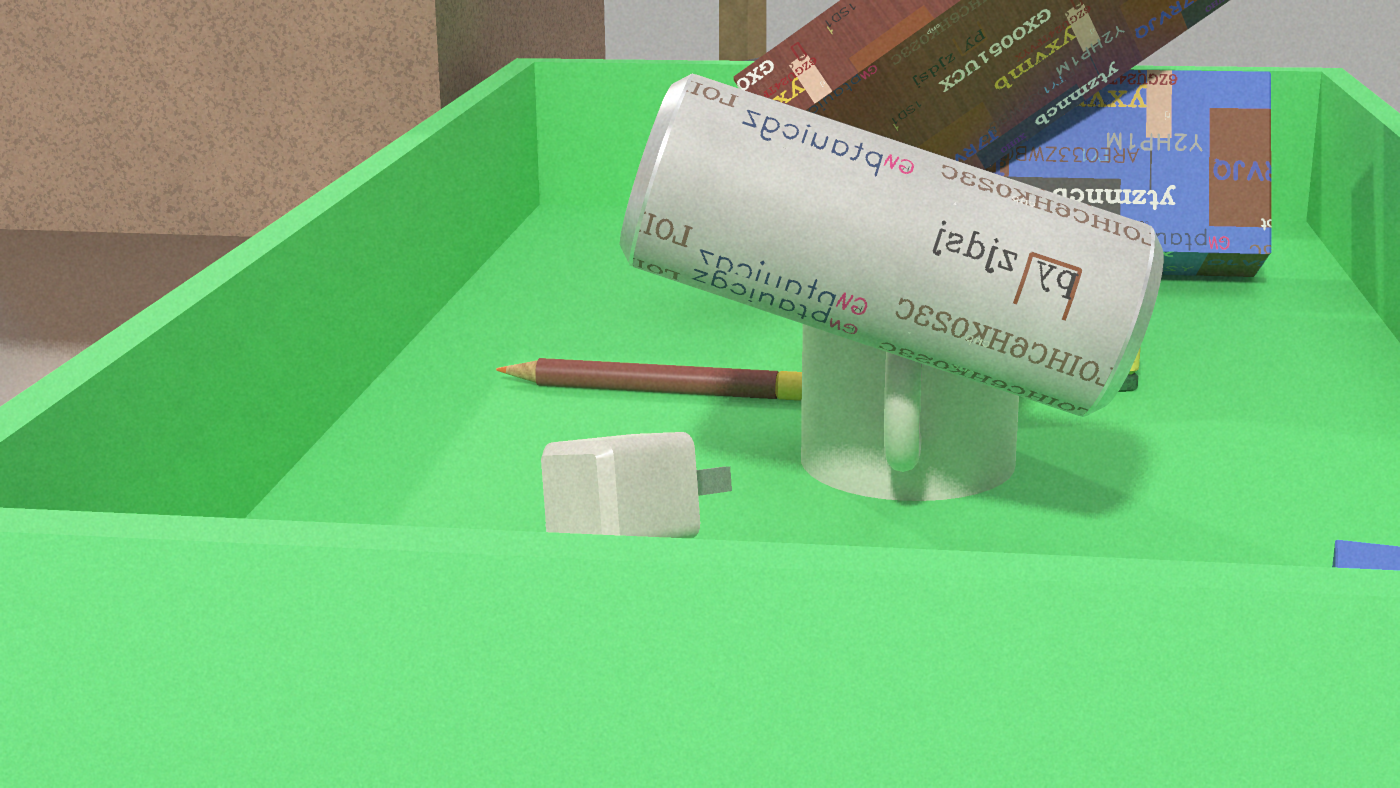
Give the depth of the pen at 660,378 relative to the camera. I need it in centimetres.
64.3

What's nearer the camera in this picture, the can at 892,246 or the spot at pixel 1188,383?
can at 892,246

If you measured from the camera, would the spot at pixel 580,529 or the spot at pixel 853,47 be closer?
spot at pixel 580,529

